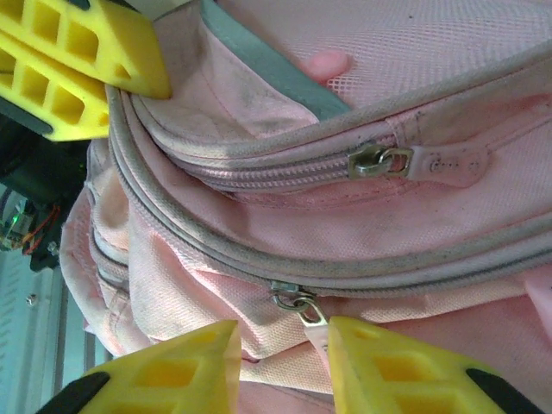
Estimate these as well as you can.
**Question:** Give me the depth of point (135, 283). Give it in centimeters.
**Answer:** 11.9 centimeters

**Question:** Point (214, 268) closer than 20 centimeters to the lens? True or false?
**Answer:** True

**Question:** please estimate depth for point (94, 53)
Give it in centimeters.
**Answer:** 12.5 centimeters

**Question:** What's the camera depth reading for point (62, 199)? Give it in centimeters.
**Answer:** 35.7 centimeters

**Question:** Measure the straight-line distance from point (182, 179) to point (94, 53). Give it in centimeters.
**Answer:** 6.5 centimeters

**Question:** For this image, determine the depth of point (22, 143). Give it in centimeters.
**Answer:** 31.4 centimeters

